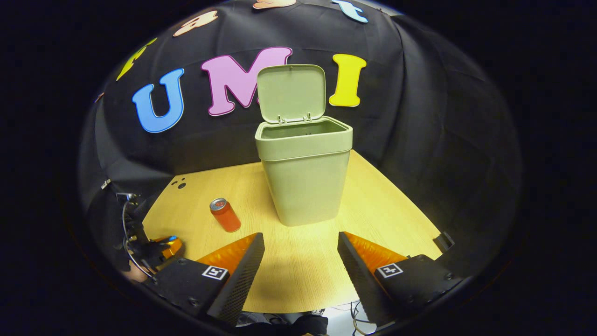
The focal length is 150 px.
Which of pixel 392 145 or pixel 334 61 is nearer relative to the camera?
pixel 334 61

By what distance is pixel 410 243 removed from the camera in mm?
287

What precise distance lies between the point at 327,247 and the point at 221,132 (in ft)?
2.097

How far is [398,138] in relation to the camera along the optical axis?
2.290ft

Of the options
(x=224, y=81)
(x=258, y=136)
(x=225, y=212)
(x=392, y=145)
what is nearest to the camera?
(x=258, y=136)

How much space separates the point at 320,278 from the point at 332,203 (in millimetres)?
219

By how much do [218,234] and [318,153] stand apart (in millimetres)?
400

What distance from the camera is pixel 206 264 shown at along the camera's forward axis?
0.073 metres

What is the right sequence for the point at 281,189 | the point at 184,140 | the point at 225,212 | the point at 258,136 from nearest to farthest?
the point at 258,136 → the point at 281,189 → the point at 225,212 → the point at 184,140

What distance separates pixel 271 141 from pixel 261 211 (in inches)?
12.16

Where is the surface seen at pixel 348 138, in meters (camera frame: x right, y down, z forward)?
(0.100, -0.079, 0.283)

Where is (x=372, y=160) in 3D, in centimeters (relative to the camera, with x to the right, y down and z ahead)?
(46.6, -8.9, 85.9)

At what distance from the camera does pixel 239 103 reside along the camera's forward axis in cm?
50.4

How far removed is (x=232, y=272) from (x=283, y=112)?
426mm

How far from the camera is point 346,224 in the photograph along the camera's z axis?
39.2 cm

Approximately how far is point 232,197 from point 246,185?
9.2cm

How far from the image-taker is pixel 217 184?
2.055 feet

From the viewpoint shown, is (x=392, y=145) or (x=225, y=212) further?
(x=392, y=145)

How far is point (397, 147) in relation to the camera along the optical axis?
0.725 metres

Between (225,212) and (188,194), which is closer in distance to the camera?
(225,212)

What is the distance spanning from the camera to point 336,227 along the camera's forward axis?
1.274 ft

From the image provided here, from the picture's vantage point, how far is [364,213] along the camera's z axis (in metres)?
0.423

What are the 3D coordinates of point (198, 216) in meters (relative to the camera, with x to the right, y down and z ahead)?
(-0.373, 0.184, 0.447)
